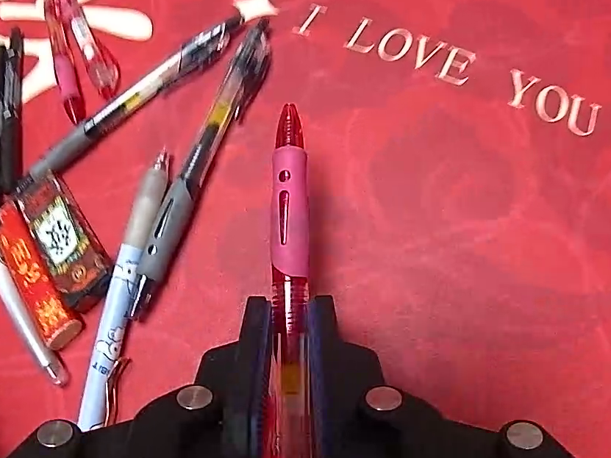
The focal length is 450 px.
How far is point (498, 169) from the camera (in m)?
0.155
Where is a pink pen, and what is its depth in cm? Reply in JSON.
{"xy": [100, 63], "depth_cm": 21.3}
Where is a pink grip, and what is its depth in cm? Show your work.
Position in the image: (292, 259)
Edge pixels: (289, 146), (289, 276)
Size in the image = 276 - 146 = 130 px
Actual size ~ 3.8 cm
Depth = focal length * actual size / size in the image = 450 * 3.8 / 130 = 13.2 cm
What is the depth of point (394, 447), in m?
0.066
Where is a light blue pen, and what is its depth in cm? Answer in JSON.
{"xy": [108, 345], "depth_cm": 14.9}
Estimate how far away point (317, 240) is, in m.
0.159
